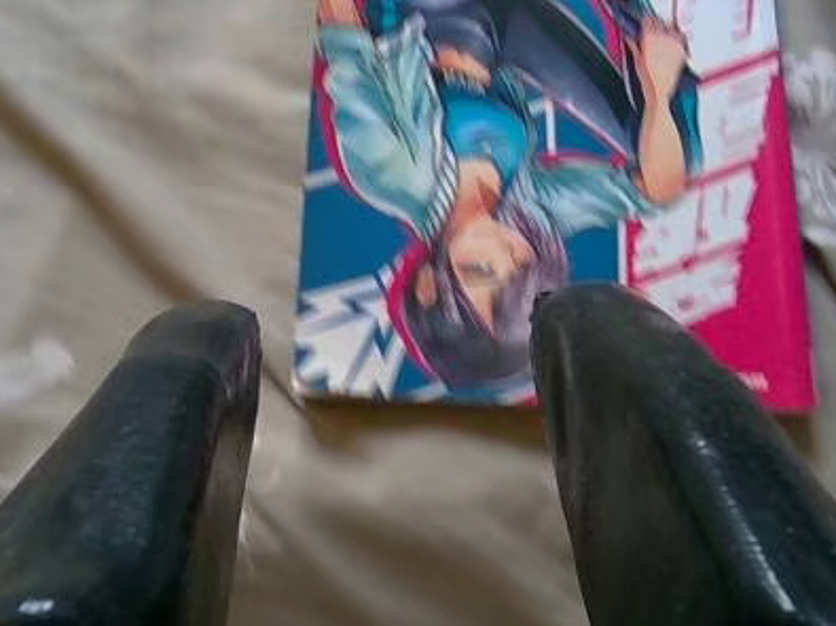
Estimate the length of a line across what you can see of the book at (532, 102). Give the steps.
Actual size: about 15.2 cm
Endpoints: (311, 99), (783, 107)
Size in pixels = sqrt((783 - 311)^2 + (107 - 99)^2) = 472 px
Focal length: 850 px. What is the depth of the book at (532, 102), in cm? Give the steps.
Depth = focal length * actual size / size in pixels = 850 * 15.2 / 472 = 27.4 cm
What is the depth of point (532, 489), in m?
0.249
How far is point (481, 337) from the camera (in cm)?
25.7
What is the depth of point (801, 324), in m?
0.250
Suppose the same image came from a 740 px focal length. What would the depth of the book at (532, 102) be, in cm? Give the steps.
Depth = focal length * actual size / size in pixels = 740 * 15.2 / 472 = 23.8 cm
